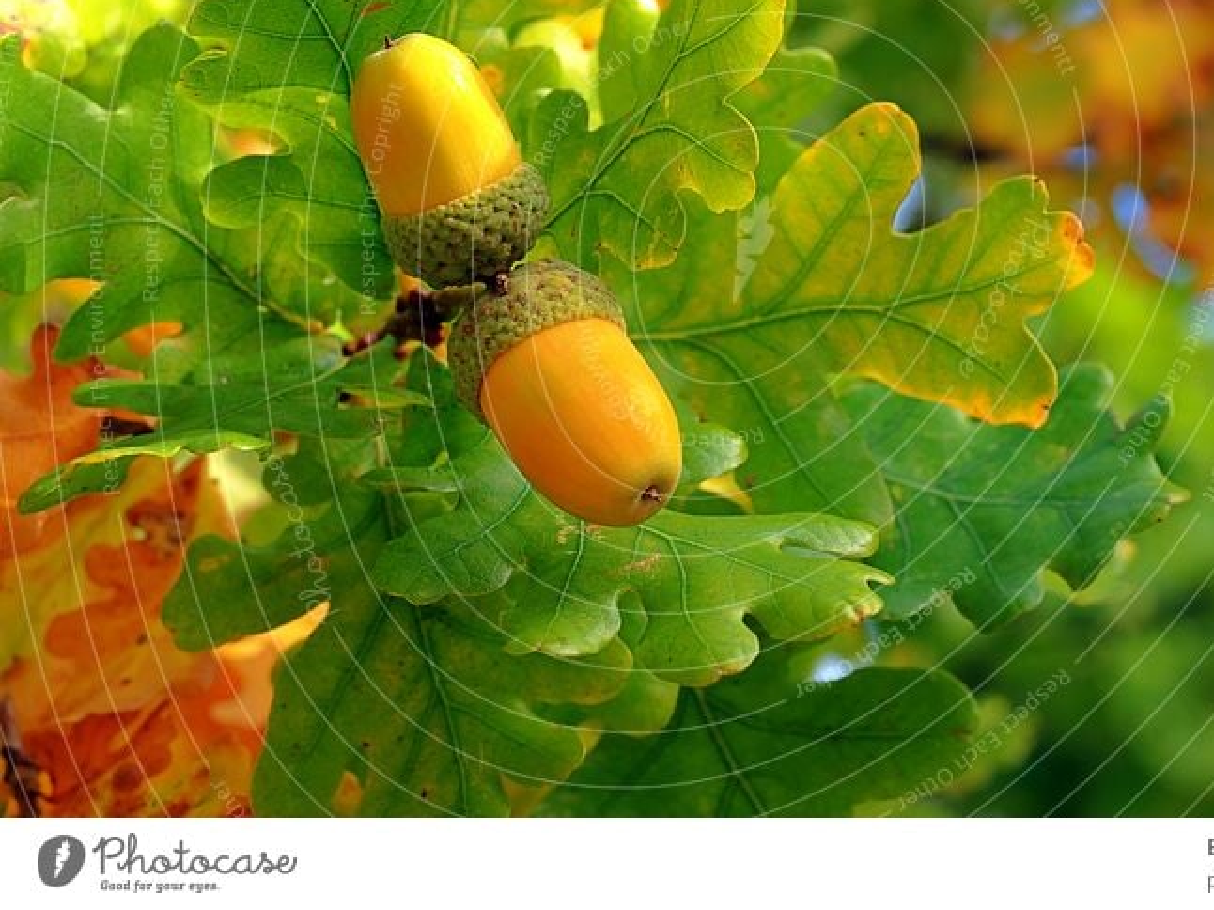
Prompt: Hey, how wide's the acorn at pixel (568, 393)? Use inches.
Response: 0.7 in.

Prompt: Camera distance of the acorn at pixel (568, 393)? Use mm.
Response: 290 mm.

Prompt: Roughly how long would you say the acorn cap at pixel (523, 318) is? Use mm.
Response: 17 mm.

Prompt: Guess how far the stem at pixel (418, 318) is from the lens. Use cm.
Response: 32.1 cm.

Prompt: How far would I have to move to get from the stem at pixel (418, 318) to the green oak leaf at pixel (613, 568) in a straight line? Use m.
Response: 0.036 m.

